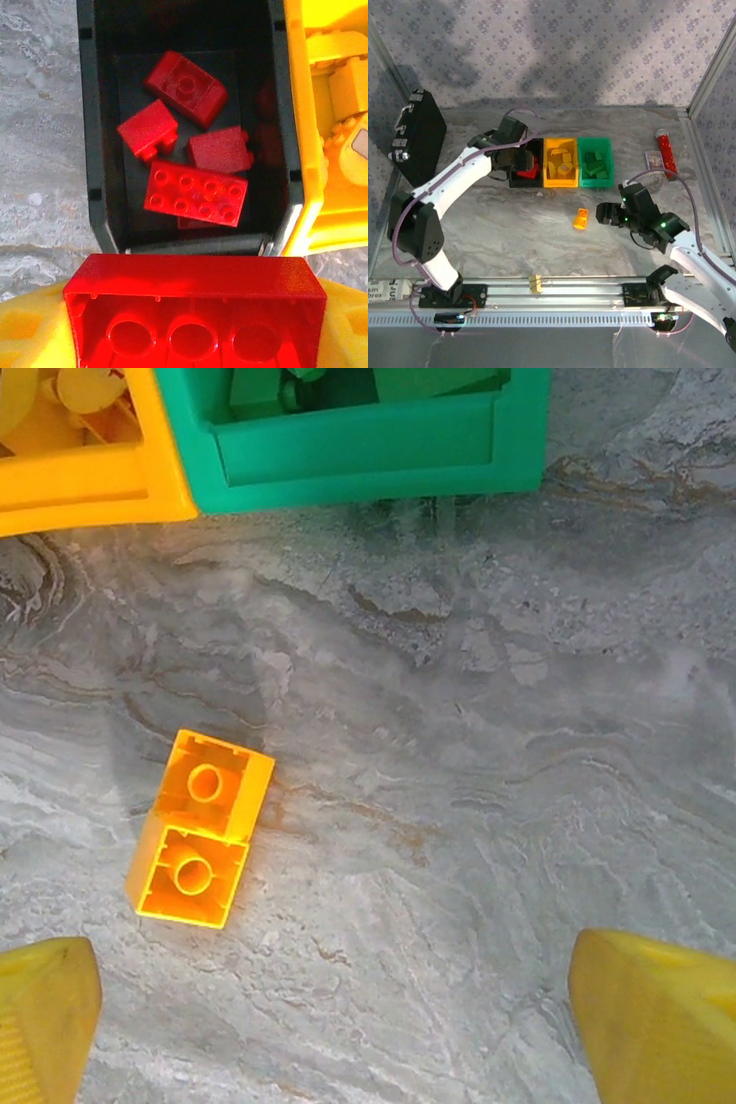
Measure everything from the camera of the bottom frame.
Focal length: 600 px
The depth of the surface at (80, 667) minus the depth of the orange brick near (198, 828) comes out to 2.2 inches.
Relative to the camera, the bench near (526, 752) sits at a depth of 8.0 inches.
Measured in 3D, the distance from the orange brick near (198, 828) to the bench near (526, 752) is 4.4 inches.
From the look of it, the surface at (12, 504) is 9.1 inches from the camera.
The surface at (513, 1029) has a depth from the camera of 7.4 inches.
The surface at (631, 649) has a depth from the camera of 7.9 inches.
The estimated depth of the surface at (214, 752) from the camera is 8.2 inches.
